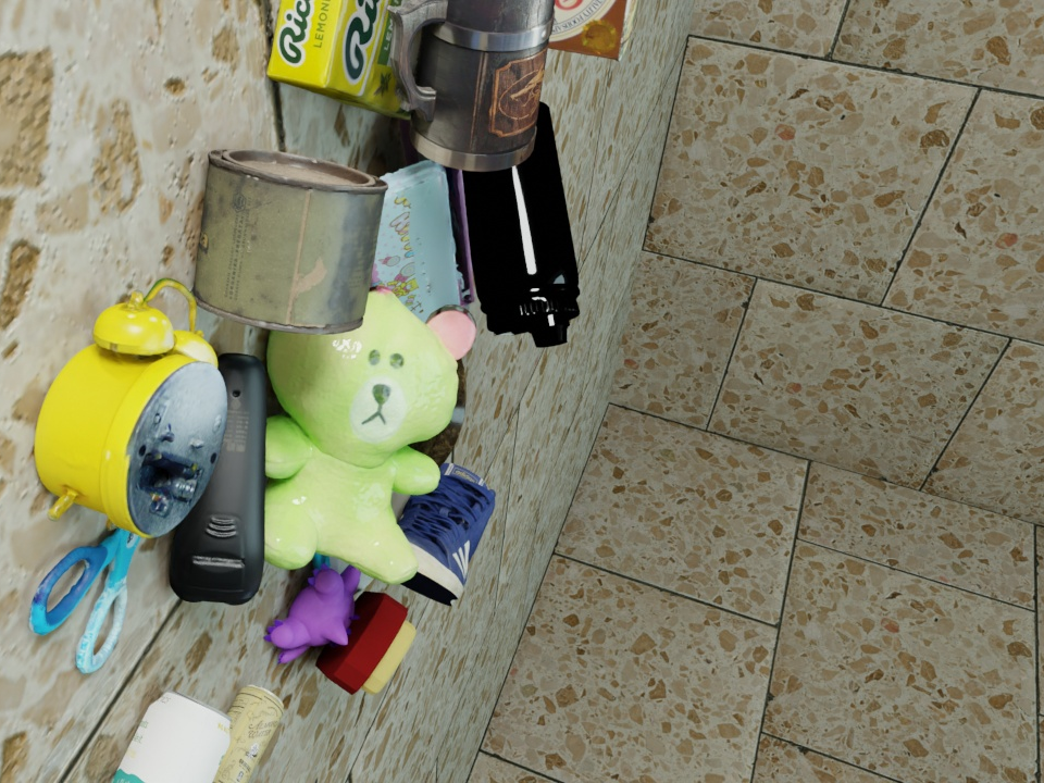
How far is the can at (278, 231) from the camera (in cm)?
50.2
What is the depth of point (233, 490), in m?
0.552
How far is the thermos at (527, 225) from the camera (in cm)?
83.8
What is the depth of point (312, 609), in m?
0.787
